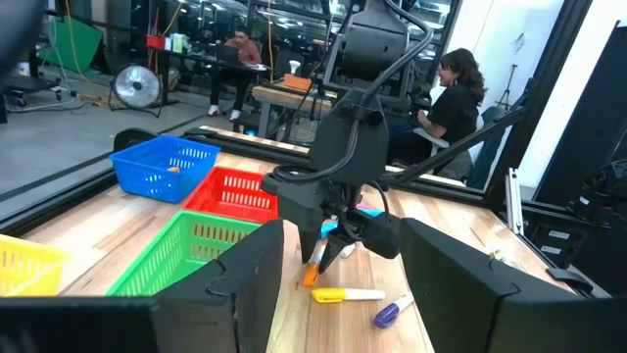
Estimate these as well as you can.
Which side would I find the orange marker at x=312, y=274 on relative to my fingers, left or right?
left

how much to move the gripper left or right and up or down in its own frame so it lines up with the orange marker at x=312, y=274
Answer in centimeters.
left: 2cm and down: 18cm

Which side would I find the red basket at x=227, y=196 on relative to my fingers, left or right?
left

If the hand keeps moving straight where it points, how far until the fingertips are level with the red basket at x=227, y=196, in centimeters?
approximately 37cm

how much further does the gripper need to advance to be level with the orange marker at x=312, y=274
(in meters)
approximately 0.22m

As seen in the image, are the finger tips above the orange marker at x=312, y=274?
yes

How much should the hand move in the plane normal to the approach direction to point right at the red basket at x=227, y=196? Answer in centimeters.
left: 15cm and down: 14cm

